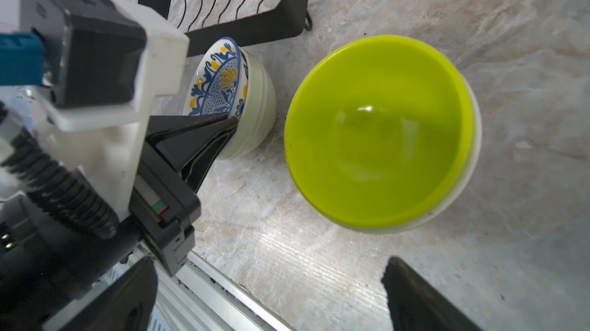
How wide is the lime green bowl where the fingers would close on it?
11 centimetres
